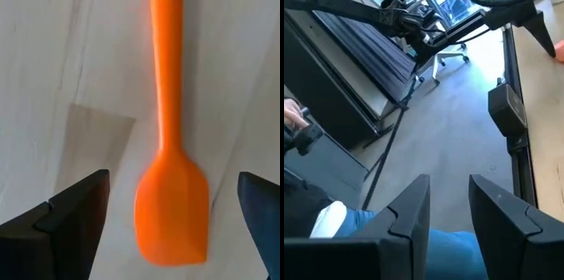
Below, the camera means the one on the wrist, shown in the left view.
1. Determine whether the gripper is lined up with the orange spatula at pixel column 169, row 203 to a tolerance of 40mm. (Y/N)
Y
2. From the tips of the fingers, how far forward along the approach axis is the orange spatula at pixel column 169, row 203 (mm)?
12mm
